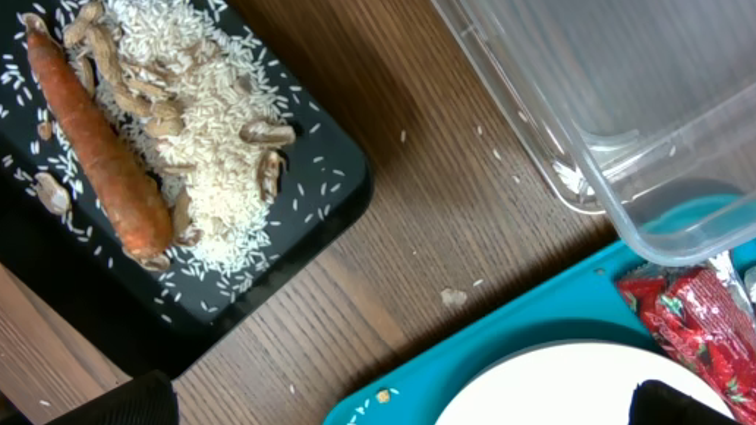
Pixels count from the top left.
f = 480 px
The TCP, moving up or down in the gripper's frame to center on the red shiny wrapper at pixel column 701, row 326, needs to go 77 mm down.
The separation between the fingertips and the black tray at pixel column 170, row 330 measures 250 mm.
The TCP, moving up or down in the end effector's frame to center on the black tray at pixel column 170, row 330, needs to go 115 mm down.
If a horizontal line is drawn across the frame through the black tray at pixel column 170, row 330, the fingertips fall below it.
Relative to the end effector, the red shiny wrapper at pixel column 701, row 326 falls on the right.
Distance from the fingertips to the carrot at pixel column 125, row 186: 213 mm.
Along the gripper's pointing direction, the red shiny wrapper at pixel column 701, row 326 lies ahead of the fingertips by 124 mm.
